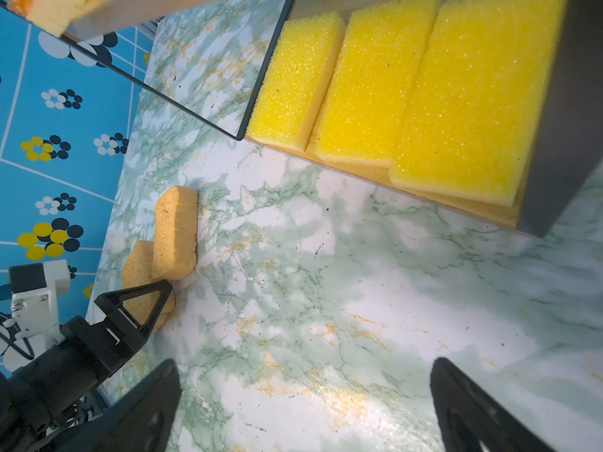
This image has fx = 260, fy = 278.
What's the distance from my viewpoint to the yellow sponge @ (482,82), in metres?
0.148 metres.
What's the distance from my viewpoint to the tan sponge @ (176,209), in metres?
0.335 metres.
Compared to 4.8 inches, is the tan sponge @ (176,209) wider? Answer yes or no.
no
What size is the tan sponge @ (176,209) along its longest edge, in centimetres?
Looks like 11.4 centimetres.
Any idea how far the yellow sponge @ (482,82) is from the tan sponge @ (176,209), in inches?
Roughly 13.0 inches.
